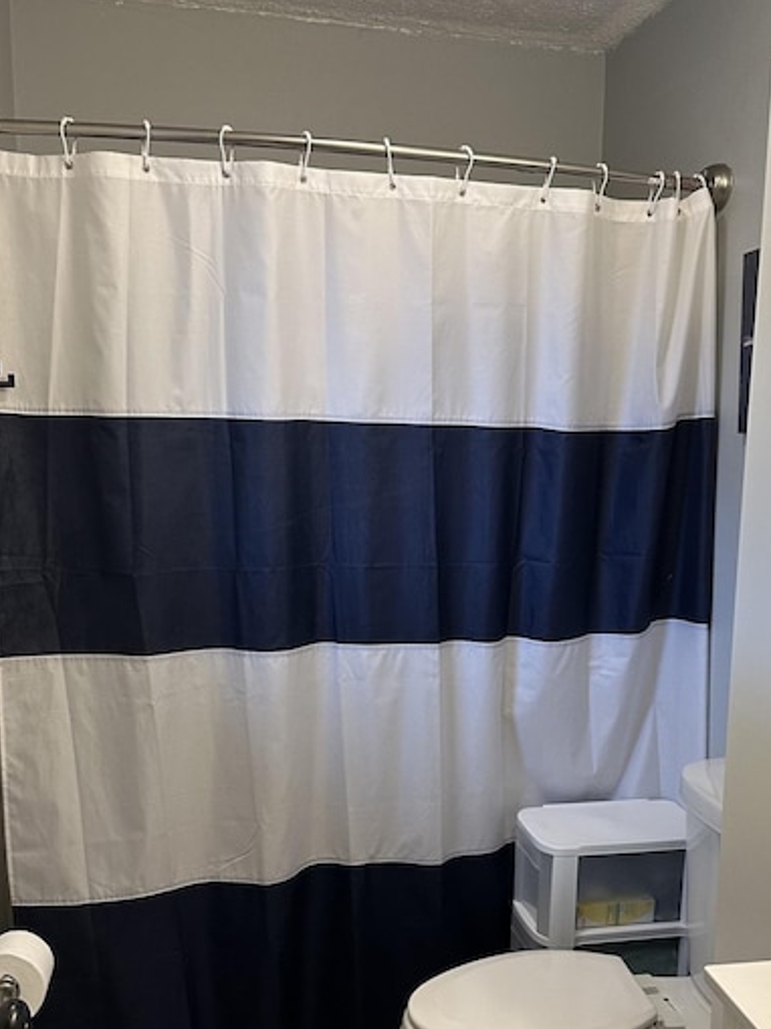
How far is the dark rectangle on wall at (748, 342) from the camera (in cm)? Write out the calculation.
Edges: (751, 250), (745, 434)
Actual span ≈ 36.6 cm
Apparent span = sqrt((751 - 745)^2 + (434 - 250)^2) = 184 px
Focal length ≈ 1220 px
Distance from the camera = focal length * actual span / apparent span = 1220 * 36.6 / 184 = 242.7 cm
